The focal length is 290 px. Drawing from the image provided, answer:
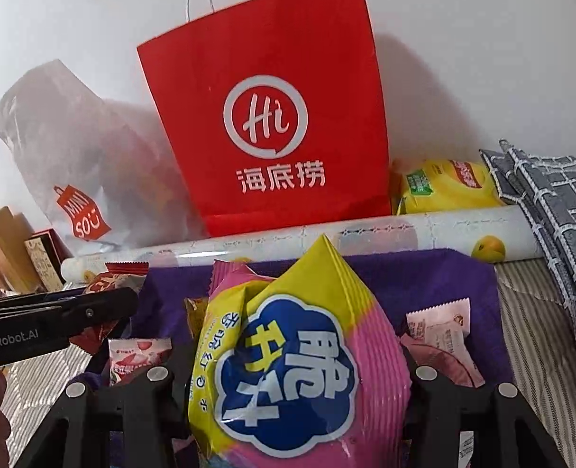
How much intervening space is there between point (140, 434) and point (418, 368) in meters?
0.080

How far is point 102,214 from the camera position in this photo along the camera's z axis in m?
0.319

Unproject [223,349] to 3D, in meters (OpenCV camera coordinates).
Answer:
(-0.018, 0.032, 0.075)

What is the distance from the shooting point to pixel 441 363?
0.389 ft

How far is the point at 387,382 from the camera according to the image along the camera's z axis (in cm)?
6.9

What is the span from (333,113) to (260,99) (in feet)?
0.226

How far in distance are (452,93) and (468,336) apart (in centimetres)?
31.4

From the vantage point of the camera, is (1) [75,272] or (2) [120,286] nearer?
(2) [120,286]

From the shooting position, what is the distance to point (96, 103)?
11.31 inches

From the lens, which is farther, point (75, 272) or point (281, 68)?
point (75, 272)

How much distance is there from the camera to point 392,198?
302 mm

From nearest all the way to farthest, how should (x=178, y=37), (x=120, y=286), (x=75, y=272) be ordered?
(x=120, y=286) → (x=178, y=37) → (x=75, y=272)

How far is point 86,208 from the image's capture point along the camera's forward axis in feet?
1.056

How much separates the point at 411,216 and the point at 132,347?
0.957ft

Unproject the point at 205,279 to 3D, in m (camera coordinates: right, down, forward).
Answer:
(-0.085, 0.047, 0.289)

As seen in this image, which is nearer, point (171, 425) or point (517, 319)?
point (171, 425)

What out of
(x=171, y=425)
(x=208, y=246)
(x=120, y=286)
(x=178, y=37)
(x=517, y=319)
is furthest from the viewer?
(x=208, y=246)

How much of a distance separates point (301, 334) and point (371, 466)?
41 mm

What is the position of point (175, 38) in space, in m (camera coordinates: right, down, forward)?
(-0.109, -0.189, 0.220)

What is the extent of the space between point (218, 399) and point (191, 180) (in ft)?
0.956

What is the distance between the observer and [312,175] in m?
0.287

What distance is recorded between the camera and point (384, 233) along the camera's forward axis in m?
0.258

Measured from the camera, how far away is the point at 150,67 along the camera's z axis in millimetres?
240
